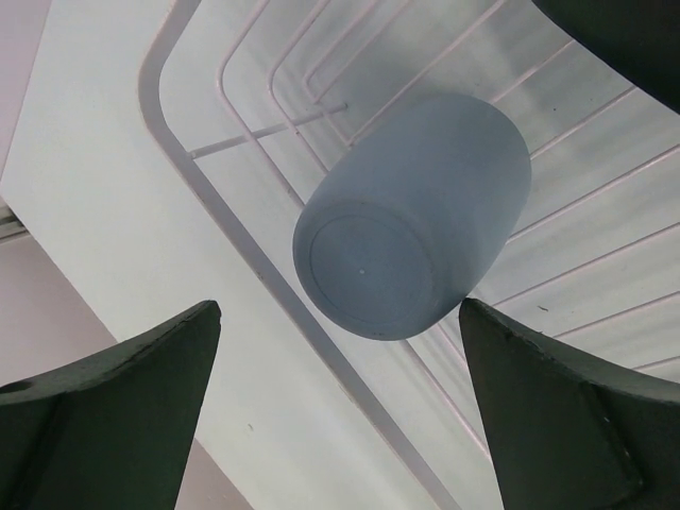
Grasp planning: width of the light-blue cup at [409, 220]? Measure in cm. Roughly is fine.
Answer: 6cm.
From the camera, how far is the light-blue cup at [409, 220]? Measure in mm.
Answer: 116mm.
